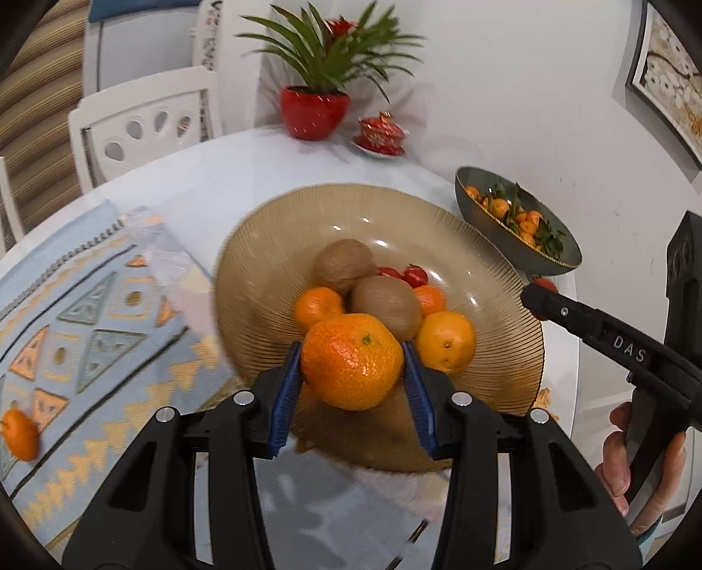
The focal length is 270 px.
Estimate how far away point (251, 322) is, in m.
0.186
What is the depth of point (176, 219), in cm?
28.8
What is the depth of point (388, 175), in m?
0.497
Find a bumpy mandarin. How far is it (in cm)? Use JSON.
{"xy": [352, 360], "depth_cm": 9.9}
